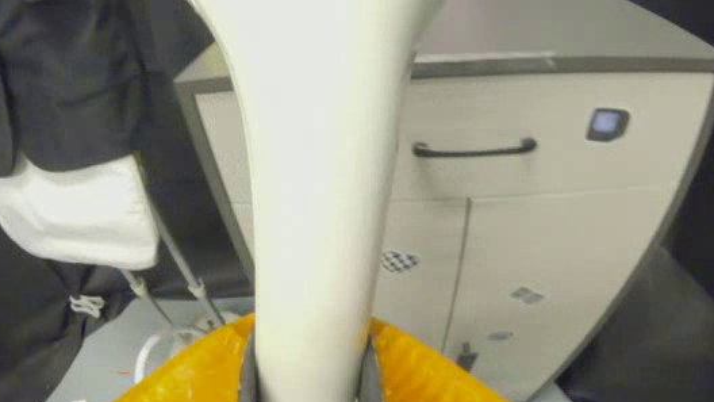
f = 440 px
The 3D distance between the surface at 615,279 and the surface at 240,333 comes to 549 mm.
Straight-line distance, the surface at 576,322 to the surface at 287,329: 612 mm.
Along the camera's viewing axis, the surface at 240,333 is 129 mm out.
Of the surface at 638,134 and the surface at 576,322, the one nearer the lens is the surface at 638,134.
